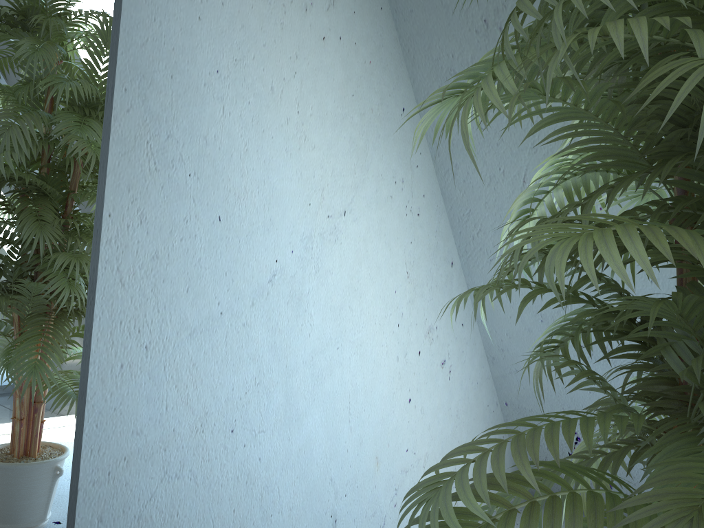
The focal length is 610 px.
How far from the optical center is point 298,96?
63.9 inches

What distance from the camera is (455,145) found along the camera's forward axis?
6.76 ft

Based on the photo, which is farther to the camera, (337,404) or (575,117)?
(337,404)

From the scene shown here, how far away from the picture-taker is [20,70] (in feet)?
3.60

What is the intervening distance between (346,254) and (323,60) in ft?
1.80

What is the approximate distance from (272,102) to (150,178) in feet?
1.35

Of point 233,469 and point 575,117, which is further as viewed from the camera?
point 233,469

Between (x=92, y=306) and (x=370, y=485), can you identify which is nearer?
(x=92, y=306)

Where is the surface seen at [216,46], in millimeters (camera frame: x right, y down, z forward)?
(-312, -503, 1410)

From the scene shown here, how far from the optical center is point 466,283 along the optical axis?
238 cm

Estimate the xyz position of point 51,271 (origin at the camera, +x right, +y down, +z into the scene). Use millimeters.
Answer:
(-570, 14, 1157)

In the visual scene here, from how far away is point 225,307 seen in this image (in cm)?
146

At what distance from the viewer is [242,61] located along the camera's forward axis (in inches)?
57.9

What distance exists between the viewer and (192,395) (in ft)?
4.60

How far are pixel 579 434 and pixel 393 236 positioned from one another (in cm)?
122

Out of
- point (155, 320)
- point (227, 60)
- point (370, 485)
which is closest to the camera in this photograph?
point (155, 320)

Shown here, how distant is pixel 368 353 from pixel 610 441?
2.91ft

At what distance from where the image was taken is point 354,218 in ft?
6.00

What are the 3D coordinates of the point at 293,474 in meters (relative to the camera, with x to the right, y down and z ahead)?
(-0.16, 0.58, 1.67)

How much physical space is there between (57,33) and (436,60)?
115 centimetres

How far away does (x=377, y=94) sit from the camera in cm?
189

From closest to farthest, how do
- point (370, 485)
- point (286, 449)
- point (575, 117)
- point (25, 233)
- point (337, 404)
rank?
1. point (575, 117)
2. point (25, 233)
3. point (286, 449)
4. point (337, 404)
5. point (370, 485)

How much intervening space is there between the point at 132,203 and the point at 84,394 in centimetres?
40
